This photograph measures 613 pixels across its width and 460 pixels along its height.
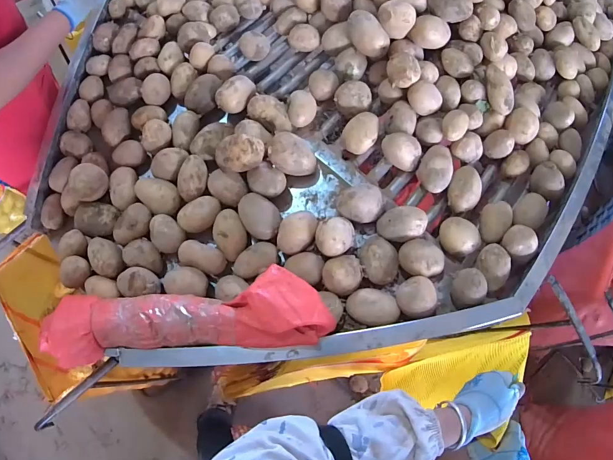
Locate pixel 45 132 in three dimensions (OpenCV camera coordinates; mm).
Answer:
(-462, -172, 553)

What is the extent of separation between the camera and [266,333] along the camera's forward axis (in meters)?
0.416

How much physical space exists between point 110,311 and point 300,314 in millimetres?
242

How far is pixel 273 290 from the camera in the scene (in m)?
0.419

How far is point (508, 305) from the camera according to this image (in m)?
0.443

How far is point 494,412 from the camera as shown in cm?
35.6

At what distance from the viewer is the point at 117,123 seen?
55.1cm

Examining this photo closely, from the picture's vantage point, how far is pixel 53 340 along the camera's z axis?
0.415 metres

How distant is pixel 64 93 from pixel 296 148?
44.9cm

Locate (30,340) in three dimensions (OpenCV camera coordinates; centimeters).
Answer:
(-50.6, 22.2, 56.1)

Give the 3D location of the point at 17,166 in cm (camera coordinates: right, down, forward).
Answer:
(-53.3, -11.3, 55.5)

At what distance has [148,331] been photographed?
0.431 meters

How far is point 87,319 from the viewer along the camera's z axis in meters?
0.425

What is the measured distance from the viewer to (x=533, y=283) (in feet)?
1.458
